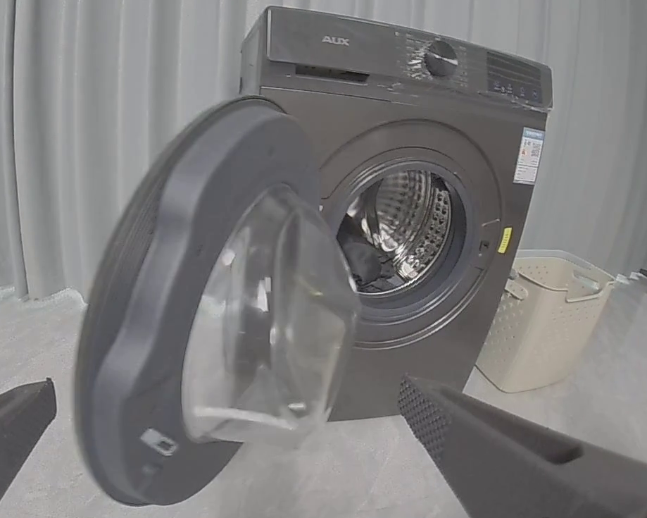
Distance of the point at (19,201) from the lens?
About 813 millimeters from the camera.

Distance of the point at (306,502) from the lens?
About 668 millimeters from the camera.

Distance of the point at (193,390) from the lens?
About 276 millimeters from the camera.

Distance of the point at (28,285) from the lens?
About 934 millimeters from the camera.

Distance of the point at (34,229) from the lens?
About 876 millimeters from the camera.

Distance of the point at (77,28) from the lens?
About 699 millimeters from the camera.

